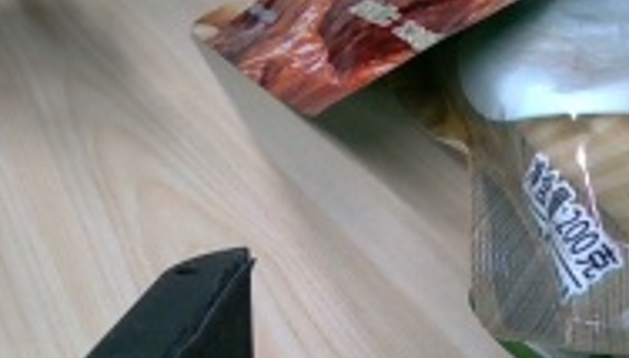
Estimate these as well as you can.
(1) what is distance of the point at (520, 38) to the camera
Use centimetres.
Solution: 17.6 cm
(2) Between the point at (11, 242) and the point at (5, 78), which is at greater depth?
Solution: the point at (5, 78)
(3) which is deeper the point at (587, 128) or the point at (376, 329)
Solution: the point at (376, 329)
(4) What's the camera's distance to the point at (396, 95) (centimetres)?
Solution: 23.4 cm
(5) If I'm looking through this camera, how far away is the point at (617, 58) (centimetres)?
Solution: 15.8 cm
